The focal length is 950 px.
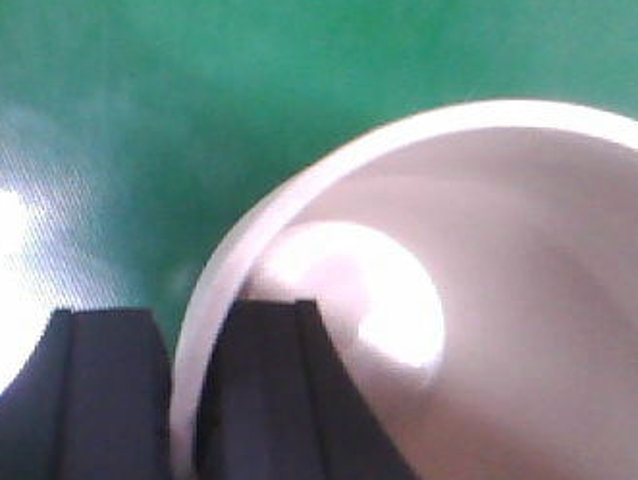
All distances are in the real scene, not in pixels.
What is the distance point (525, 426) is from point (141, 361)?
0.329 feet

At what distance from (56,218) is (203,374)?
137 millimetres

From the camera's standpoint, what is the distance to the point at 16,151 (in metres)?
0.222

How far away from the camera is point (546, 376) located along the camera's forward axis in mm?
176

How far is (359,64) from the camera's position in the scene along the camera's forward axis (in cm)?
23.7

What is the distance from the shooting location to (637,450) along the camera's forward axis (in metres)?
0.158

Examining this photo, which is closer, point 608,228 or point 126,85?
point 608,228

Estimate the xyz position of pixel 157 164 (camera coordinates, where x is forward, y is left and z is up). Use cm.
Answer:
(22.8, 3.9, 1.8)

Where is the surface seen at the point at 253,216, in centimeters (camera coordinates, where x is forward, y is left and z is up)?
(10.4, 0.7, 0.2)

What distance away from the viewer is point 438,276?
0.196m

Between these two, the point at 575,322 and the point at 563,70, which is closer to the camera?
the point at 575,322

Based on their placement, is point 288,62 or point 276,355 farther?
point 288,62

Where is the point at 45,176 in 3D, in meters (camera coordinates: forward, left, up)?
(0.223, 0.065, 0.015)

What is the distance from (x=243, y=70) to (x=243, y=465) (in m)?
0.161

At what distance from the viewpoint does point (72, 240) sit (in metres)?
0.224

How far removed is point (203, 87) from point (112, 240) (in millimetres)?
43

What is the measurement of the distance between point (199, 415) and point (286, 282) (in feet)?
0.332

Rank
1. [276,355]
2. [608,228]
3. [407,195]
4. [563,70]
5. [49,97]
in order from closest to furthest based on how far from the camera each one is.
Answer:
1. [276,355]
2. [608,228]
3. [407,195]
4. [49,97]
5. [563,70]

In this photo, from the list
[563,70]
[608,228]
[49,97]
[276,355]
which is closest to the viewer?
[276,355]

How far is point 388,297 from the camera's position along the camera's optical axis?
0.665 ft

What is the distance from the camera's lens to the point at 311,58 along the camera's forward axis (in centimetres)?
23.5

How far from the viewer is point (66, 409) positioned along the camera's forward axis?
0.089 meters

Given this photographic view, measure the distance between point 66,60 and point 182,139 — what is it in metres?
0.035
